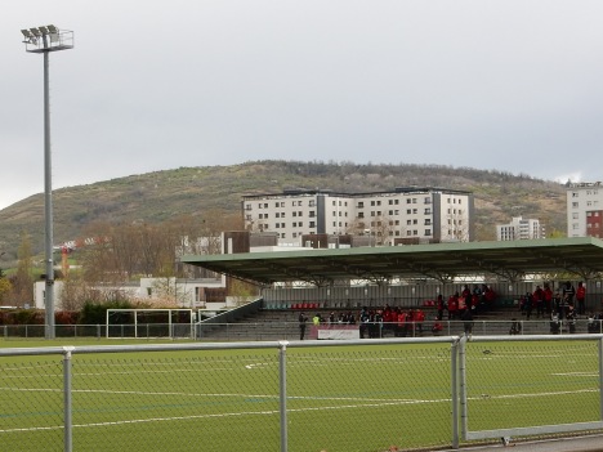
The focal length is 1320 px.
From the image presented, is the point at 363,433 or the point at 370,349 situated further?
the point at 370,349

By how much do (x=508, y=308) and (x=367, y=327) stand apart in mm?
10475

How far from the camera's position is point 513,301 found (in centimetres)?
6931

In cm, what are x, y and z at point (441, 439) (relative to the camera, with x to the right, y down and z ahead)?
(178, 272, 1680)

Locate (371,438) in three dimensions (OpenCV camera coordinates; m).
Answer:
(0.92, 2.78, 17.28)

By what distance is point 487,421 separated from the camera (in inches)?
747

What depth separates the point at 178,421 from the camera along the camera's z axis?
19437mm

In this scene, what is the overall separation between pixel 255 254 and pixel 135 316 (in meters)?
7.44

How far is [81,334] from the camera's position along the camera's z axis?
74750 millimetres

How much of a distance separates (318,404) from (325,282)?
57.2 meters

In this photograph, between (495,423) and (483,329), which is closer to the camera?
(495,423)

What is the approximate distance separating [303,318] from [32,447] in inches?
2012

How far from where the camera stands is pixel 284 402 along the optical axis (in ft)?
45.8

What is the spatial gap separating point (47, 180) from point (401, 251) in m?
18.8

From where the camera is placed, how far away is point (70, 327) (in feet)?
247

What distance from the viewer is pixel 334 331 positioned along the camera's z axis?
63.8 meters

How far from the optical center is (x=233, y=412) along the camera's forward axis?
805 inches

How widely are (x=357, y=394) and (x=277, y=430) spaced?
5.37 m

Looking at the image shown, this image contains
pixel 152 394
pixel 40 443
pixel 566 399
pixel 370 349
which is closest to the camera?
pixel 40 443

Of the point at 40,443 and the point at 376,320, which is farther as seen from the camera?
the point at 376,320

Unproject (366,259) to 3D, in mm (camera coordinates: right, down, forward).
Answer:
(3498, 1801, 70937)

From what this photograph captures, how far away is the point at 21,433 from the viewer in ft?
59.3

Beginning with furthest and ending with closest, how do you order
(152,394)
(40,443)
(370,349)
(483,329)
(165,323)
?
(165,323), (483,329), (370,349), (152,394), (40,443)
